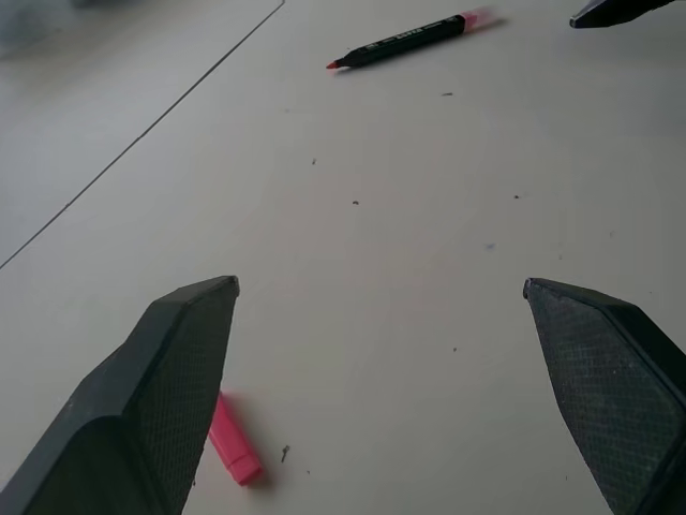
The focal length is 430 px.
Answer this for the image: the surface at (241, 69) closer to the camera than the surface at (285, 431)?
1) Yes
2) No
2
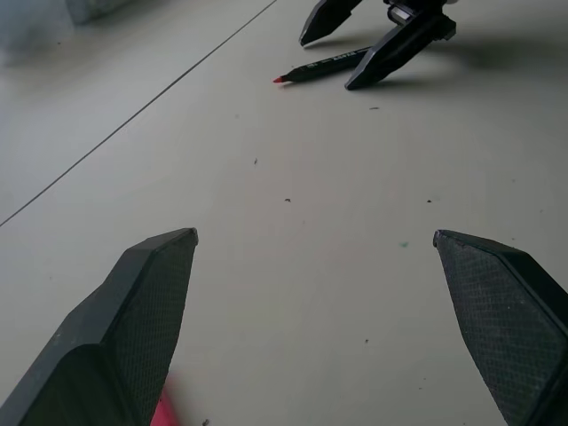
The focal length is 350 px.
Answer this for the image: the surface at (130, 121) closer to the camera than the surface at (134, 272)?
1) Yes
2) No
2
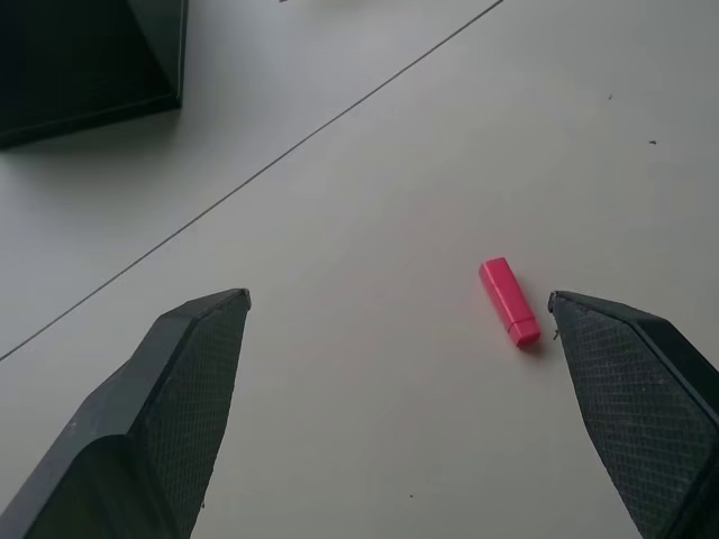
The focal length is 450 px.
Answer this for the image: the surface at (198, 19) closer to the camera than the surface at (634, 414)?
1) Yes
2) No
2
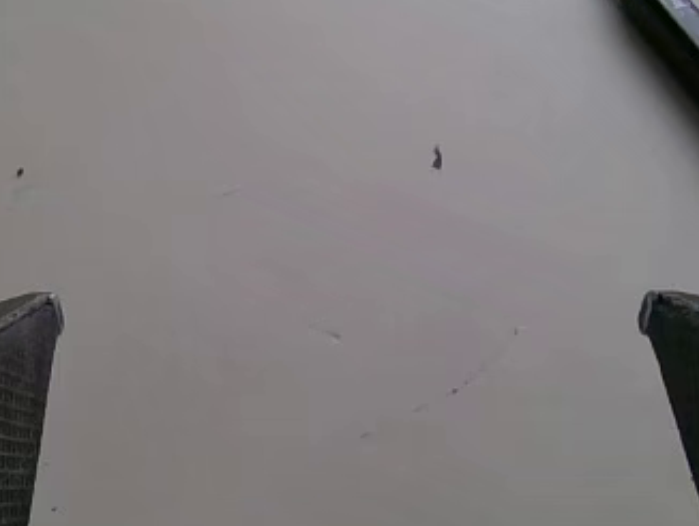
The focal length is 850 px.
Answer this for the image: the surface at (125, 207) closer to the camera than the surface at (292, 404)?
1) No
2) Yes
1
